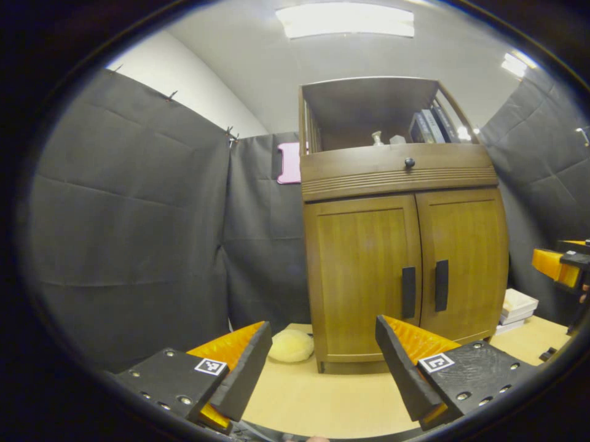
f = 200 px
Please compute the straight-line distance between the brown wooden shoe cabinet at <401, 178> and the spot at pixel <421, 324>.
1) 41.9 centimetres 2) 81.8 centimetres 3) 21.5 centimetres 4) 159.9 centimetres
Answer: 1
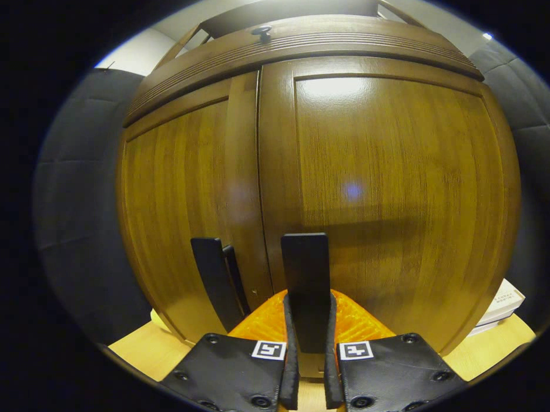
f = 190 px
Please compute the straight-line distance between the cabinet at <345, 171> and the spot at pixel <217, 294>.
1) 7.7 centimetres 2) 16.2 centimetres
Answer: 2
